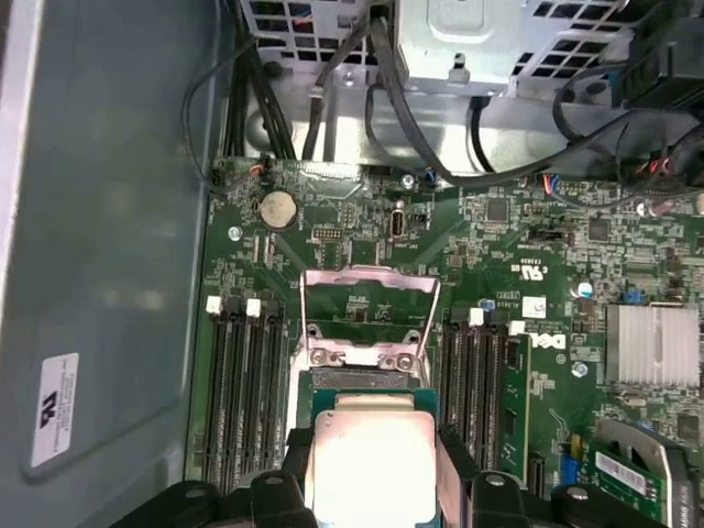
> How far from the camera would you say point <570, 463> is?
226 millimeters.
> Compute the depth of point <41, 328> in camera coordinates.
115 millimeters.
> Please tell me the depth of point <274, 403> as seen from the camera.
233 millimeters.
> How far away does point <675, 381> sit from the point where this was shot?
227 millimeters.
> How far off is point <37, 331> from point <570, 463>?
243 millimeters.
